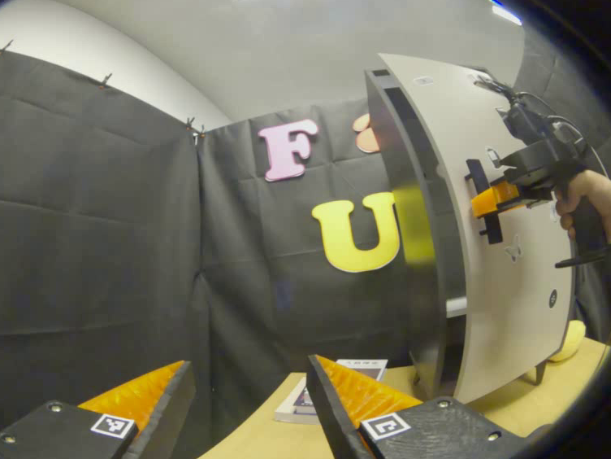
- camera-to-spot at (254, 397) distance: 96 centimetres
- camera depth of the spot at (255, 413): 59 centimetres
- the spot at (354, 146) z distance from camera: 116 centimetres
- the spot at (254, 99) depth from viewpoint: 259 centimetres
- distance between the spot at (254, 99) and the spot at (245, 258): 238 centimetres
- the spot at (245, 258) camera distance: 108 centimetres
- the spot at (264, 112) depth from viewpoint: 287 centimetres
